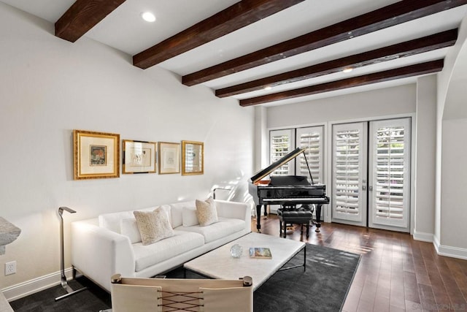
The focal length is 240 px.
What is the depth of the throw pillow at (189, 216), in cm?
374.6
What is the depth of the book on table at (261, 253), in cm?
263.2
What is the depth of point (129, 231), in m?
2.943
